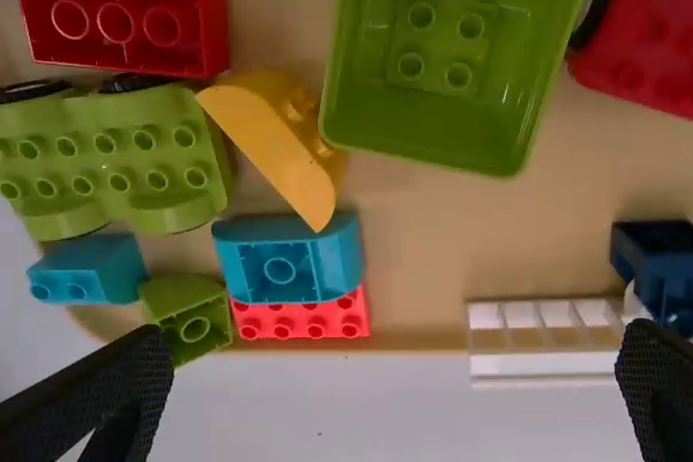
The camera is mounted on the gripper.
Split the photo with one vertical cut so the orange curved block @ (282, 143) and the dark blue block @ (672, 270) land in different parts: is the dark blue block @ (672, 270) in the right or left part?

right

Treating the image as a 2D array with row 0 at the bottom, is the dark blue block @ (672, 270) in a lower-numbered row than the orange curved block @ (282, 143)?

yes

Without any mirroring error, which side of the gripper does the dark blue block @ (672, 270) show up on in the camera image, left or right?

right

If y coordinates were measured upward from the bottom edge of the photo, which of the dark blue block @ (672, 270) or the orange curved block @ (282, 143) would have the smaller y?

the dark blue block

